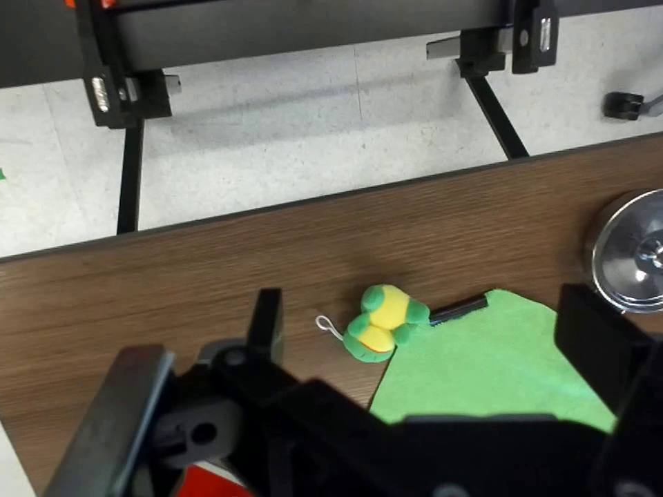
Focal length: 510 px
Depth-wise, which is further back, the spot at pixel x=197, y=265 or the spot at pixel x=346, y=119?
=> spot at pixel x=346, y=119
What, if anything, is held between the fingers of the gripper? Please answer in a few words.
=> Nothing appears to be held.
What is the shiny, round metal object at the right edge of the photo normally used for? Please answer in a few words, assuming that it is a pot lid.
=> Covering a pot while cooking.
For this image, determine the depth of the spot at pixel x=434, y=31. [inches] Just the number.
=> 14.5
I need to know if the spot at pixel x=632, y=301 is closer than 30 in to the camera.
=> yes
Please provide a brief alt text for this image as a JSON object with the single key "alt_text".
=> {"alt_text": "Overhead view from a robot gripper of a wooden surface with a small plush toy, a bright green cloth and a round metal item."}
